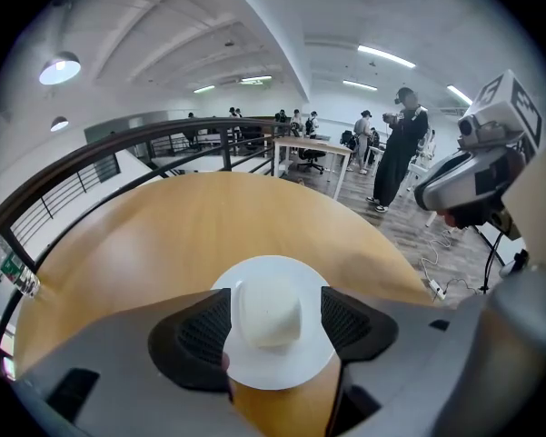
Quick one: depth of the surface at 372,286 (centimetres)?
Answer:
I'd say 15.9 centimetres.
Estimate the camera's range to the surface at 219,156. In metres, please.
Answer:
About 3.884 metres from the camera.
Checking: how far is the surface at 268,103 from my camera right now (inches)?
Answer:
I'd estimate 184.5 inches.
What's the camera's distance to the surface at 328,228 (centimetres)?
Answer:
25.8 centimetres, roughly.
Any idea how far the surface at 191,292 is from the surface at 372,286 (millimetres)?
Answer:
I get 248 millimetres.
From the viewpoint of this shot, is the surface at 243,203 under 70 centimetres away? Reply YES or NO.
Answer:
YES
